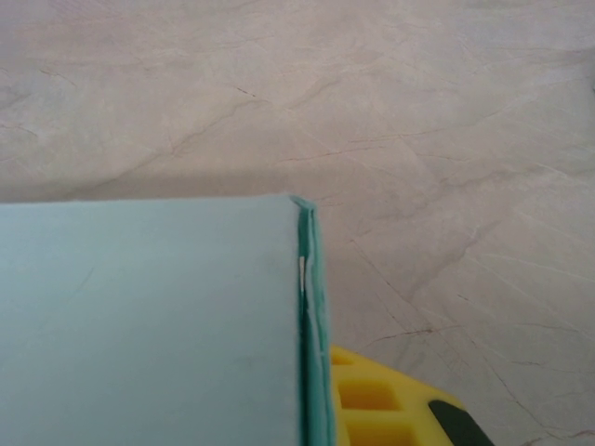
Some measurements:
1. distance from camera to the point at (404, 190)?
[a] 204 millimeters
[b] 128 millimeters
a
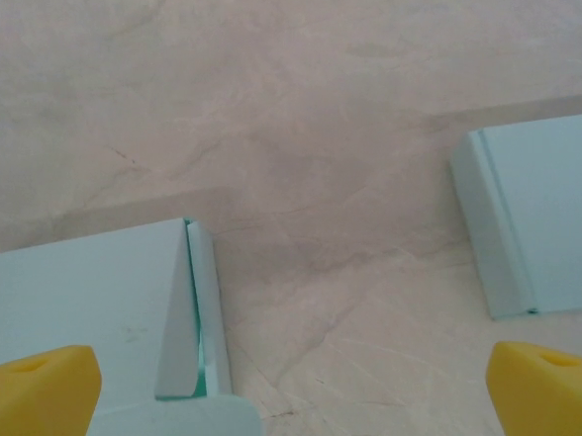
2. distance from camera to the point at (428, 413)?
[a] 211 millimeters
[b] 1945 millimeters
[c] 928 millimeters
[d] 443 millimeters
a
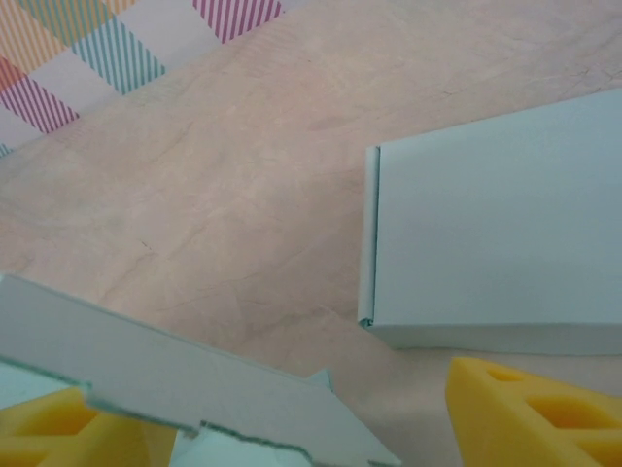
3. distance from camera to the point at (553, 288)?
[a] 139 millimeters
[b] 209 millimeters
a
